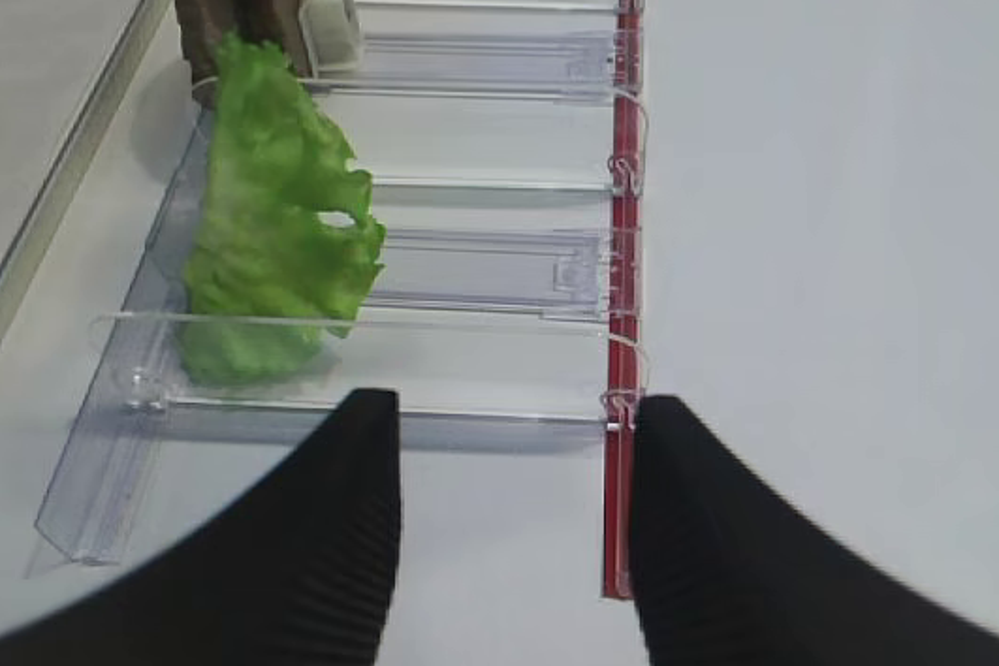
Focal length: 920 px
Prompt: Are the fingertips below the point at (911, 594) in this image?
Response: no

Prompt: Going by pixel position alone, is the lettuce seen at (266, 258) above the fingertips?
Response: yes

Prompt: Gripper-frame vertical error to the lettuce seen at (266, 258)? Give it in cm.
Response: 5 cm down

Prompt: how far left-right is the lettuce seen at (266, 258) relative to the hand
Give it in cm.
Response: 8 cm left

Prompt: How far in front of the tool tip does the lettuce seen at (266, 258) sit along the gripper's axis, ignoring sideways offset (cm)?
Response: 18 cm

